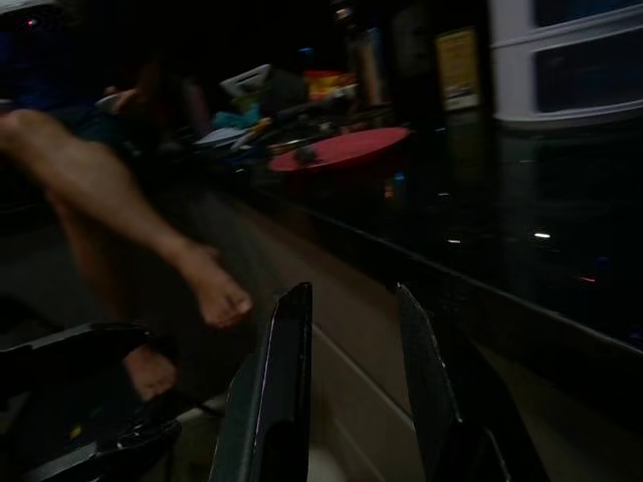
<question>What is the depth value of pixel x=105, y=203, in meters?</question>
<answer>0.799 m</answer>
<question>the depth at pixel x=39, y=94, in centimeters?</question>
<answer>105.9 cm</answer>
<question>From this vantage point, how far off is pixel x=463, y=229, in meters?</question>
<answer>0.283 m</answer>
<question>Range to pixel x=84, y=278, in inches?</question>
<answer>36.8 in</answer>
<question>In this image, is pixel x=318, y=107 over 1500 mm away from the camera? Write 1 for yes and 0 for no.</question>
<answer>0</answer>
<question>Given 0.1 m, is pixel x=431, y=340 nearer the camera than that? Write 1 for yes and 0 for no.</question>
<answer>1</answer>
